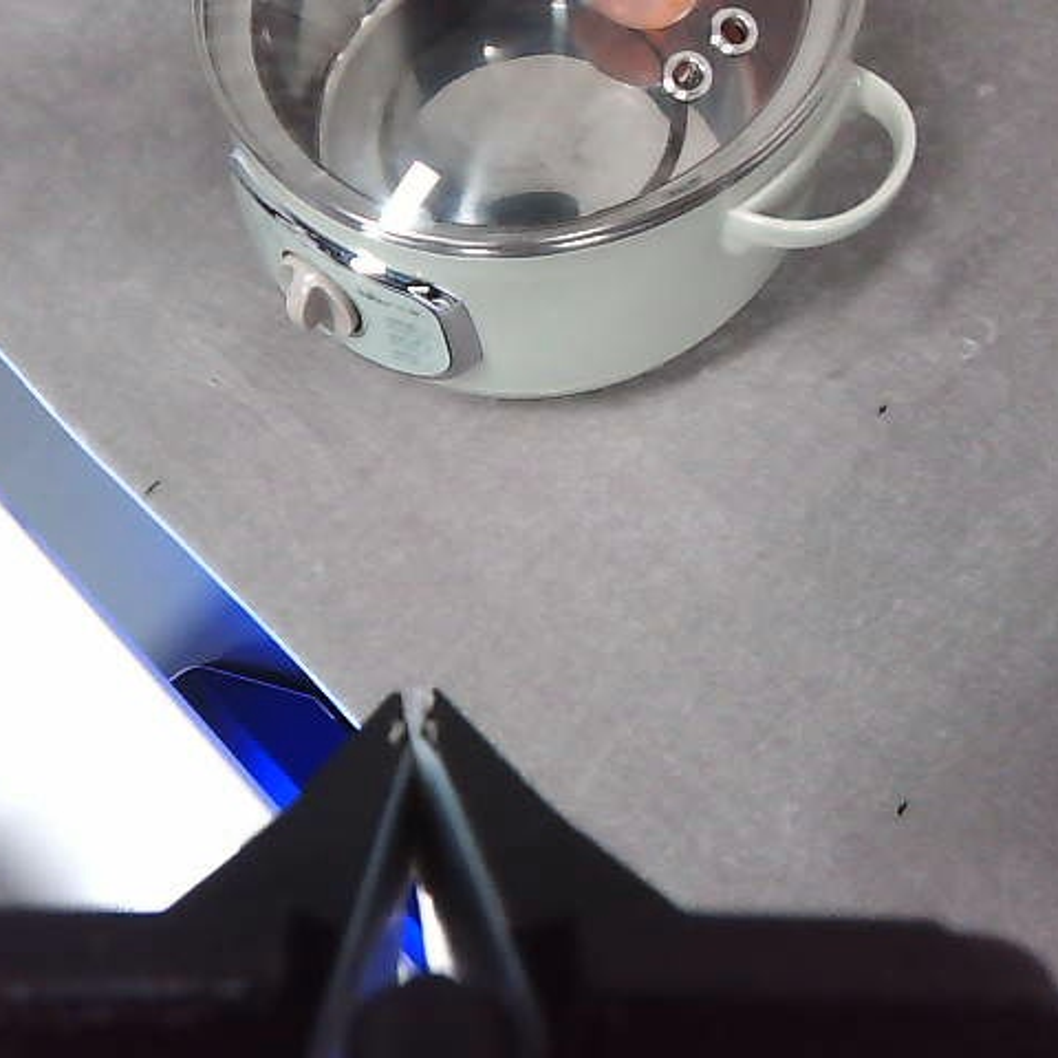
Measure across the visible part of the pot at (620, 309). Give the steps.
Physical size ≈ 23.4 cm
Edges: (236, 199), (891, 199)
Apparent size = 891 − 236 = 655 px
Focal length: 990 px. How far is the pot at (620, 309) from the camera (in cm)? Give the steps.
Distance = focal length × physical size ÷ apparent size = 990 × 23.4 ÷ 655 = 35.4 cm
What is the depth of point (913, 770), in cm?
38.9
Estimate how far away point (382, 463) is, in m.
0.456
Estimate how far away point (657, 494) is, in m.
0.434
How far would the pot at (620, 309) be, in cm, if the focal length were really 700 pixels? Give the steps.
Distance = focal length × physical size ÷ apparent size = 700 × 23.4 ÷ 655 = 25.0 cm
